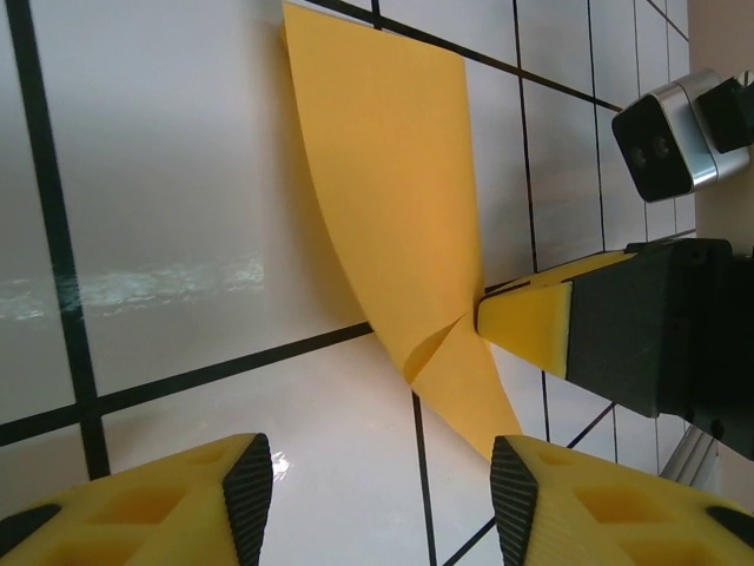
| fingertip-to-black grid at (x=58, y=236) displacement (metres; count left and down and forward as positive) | 0.064, -0.041, 0.016 |
